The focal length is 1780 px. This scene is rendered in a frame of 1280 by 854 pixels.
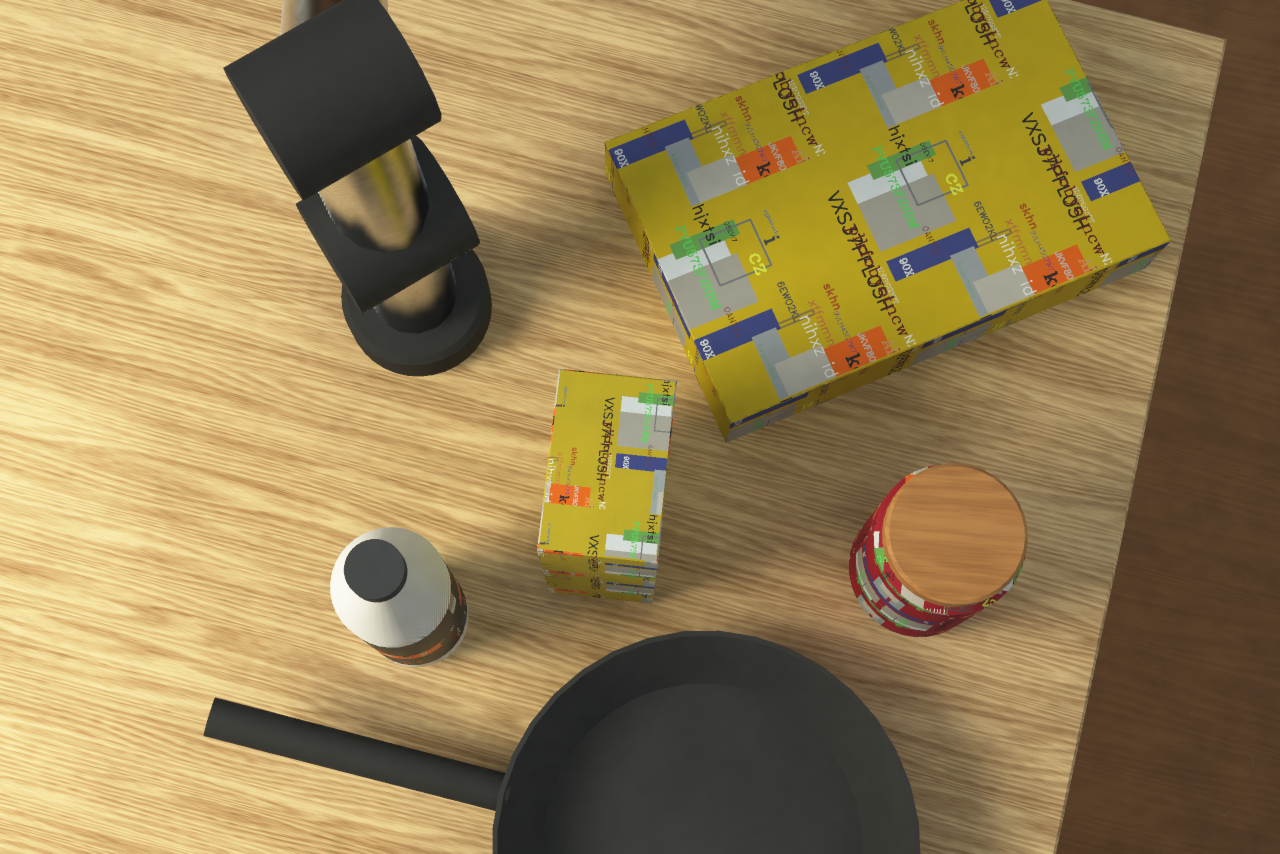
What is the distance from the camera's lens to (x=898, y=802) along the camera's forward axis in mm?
1011

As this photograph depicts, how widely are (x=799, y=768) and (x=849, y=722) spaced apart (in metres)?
0.045

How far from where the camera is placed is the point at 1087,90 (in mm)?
1089

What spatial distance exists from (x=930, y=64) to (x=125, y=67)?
0.511m

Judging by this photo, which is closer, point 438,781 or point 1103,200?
point 438,781

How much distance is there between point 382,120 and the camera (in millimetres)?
793

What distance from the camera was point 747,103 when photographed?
42.72 inches

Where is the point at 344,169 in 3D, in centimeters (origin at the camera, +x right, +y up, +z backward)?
(-13.3, 11.6, -80.5)

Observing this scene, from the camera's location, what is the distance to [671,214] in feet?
3.506

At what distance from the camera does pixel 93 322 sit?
3.633ft

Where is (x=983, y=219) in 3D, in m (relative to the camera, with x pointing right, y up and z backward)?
(0.206, 0.124, -1.070)

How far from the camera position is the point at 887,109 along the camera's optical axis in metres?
1.085

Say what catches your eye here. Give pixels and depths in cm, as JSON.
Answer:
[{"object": "bottle", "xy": [400, 597], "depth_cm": 90.2}, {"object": "box", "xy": [606, 485], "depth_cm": 91.9}]

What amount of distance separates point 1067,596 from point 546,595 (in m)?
0.314

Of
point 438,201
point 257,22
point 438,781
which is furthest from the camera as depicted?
point 257,22

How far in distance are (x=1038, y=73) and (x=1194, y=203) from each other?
2.788 feet

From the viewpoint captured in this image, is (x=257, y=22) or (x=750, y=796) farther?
(x=257, y=22)

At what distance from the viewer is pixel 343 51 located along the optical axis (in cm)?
78.2
